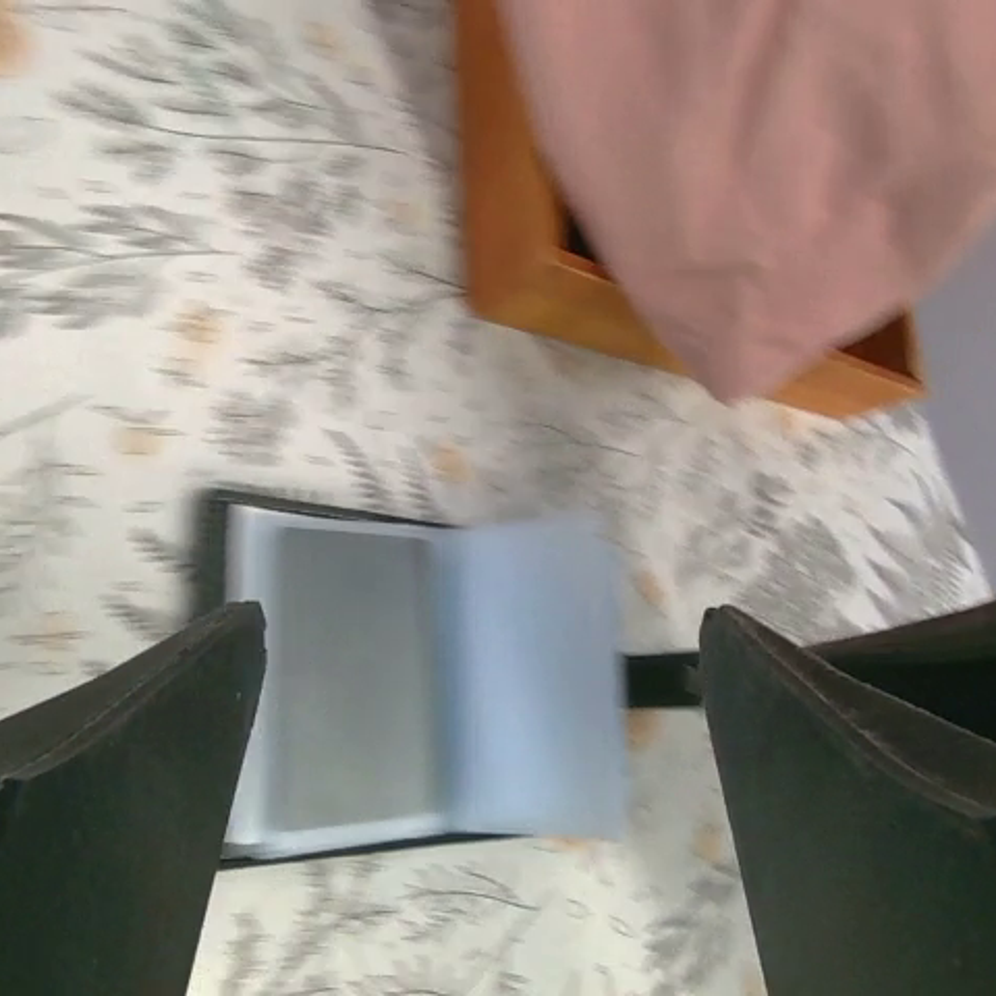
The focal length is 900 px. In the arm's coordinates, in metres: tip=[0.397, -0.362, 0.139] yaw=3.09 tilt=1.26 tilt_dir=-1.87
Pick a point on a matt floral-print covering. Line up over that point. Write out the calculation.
Matt floral-print covering: pixel (48, 295)
Where the gripper would land: (194, 684)
Error right in the picture ~ -0.052 m
Error up in the picture ~ 0.101 m
Picture right, in the arm's axes = (cos(yaw), sin(yaw)) = (cos(3.09), sin(3.09)) = (-0.999, 0.052)
Picture up, in the arm's axes = (-sin(yaw), cos(yaw)) = (-0.052, -0.999)
Move = error right * picture right + error up * picture up = -0.052 * (-0.999, 0.052) + 0.101 * (-0.052, -0.999) = (0.047, -0.104) m
Target = tip + move = (0.397, -0.362) + (0.047, -0.104) = (0.444, -0.466) m
Distance to move = sqrt(0.047**2 + (-0.104)**2) = 0.114 m
Lined up before the move (within 0.02 m)? 0.114 >= 0.02, so no
